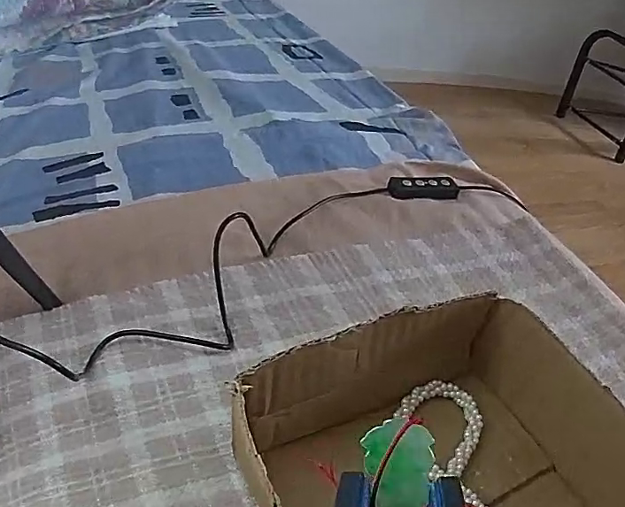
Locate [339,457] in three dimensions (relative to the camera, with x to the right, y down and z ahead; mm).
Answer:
(12, 104, 265)

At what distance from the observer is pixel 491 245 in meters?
0.441

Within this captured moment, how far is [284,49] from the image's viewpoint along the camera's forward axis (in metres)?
0.885

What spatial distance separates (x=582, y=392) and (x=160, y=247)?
30.0 cm

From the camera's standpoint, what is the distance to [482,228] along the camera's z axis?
0.458 metres

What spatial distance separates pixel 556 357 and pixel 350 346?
11.3 centimetres

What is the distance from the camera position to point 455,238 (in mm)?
442

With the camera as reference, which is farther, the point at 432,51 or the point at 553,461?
the point at 432,51

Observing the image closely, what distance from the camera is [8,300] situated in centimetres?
33.7

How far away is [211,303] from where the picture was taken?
0.354m

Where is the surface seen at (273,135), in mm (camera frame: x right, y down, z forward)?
(-44, -130, 593)

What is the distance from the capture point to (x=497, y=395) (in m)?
0.304

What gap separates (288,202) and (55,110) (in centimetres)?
38.6

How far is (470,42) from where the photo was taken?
1736 millimetres

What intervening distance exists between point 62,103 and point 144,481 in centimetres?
56.4

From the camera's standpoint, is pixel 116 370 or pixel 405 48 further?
pixel 405 48

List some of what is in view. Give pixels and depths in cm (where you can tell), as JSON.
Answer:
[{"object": "cardboard box", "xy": [580, 361]}, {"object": "green pendant", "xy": [400, 483], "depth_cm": 11.4}]

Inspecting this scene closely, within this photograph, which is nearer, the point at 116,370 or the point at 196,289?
the point at 116,370
